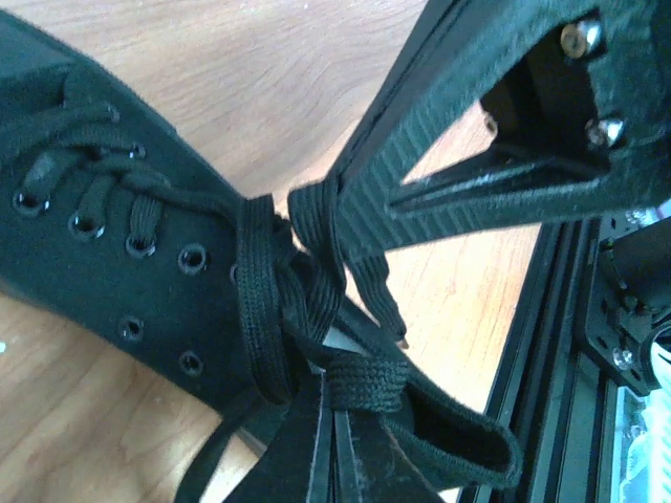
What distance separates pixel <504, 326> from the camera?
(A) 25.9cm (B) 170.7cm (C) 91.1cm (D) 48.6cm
(A)
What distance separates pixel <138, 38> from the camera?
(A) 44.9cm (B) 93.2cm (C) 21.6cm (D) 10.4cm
(C)
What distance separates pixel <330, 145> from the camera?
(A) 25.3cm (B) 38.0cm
(A)
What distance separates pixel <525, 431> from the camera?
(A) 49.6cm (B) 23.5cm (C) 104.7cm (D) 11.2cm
(B)
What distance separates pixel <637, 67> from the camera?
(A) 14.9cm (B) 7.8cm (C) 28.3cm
(B)
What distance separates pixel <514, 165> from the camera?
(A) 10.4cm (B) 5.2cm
(A)
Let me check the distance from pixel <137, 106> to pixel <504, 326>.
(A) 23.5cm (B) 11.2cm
(A)
